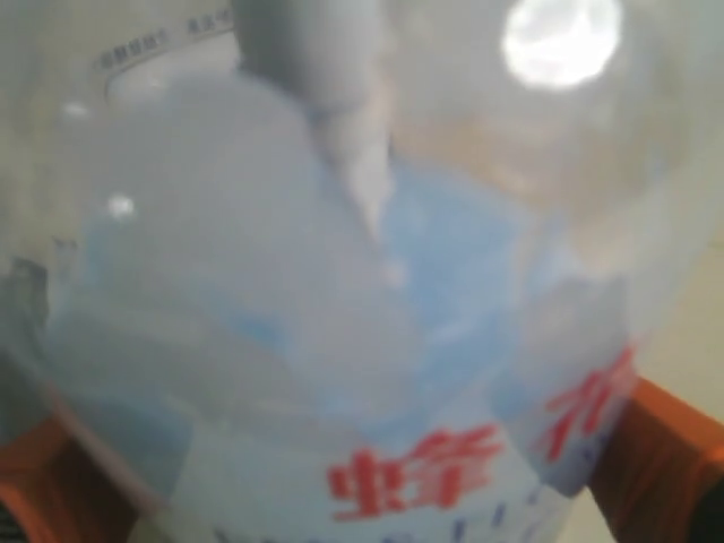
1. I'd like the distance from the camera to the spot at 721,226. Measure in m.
About 0.283 meters.
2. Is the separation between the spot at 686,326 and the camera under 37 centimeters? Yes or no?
Yes.
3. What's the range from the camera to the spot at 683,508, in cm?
About 7.1 centimeters.
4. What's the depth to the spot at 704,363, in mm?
About 215 millimeters.
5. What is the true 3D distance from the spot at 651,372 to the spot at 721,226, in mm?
About 114 millimeters.
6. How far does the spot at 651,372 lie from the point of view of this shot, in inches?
About 8.4 inches.
